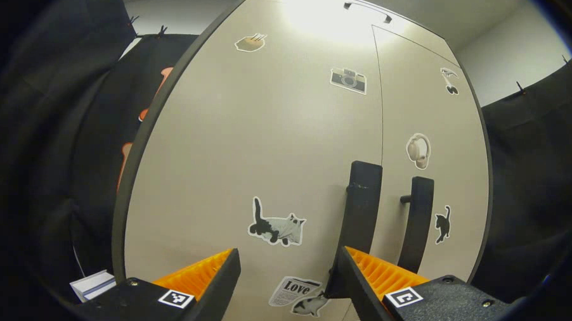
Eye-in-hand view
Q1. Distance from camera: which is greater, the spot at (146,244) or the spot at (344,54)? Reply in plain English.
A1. When the spot at (146,244) and the spot at (344,54) are compared by camera distance, the farther is the spot at (344,54).

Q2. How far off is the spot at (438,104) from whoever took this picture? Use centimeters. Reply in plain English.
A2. In this image, the depth of the spot at (438,104) is roughly 24.0cm.

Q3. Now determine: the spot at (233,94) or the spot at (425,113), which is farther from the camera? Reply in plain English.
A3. Of the two, the spot at (233,94) and the spot at (425,113), the farther is the spot at (425,113).

